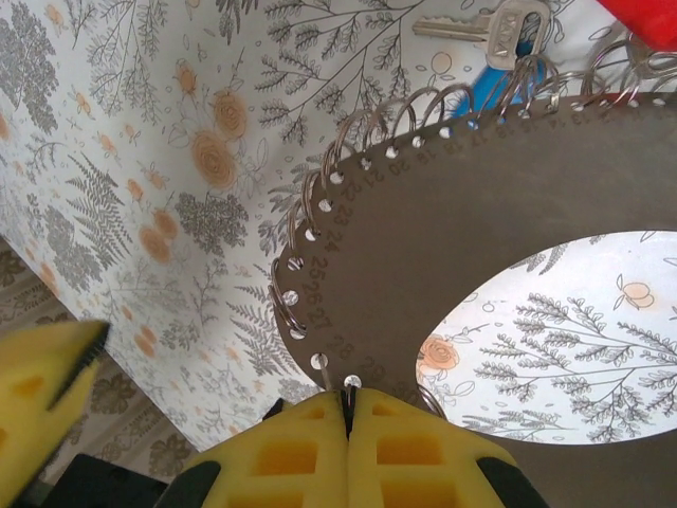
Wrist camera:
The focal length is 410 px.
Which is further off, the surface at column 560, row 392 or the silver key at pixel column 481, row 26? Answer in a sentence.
Comparing the surface at column 560, row 392 with the silver key at pixel column 481, row 26, the object at greater depth is the surface at column 560, row 392.
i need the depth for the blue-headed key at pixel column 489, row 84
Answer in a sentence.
The blue-headed key at pixel column 489, row 84 sits 170 mm from the camera.
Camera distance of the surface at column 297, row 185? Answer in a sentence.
Judging by eye, the surface at column 297, row 185 is 258 mm from the camera.
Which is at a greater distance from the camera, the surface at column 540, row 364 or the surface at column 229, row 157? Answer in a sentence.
When the surface at column 540, row 364 and the surface at column 229, row 157 are compared by camera distance, the farther is the surface at column 229, row 157.
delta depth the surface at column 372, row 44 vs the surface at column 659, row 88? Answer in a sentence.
Seen from the camera, the surface at column 372, row 44 lies further off than the surface at column 659, row 88 by about 47 mm.
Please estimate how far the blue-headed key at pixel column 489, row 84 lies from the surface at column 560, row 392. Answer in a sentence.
The blue-headed key at pixel column 489, row 84 and the surface at column 560, row 392 sit about 173 mm from each other.
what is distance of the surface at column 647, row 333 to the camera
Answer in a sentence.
Looking through the camera, the surface at column 647, row 333 is about 189 mm away.
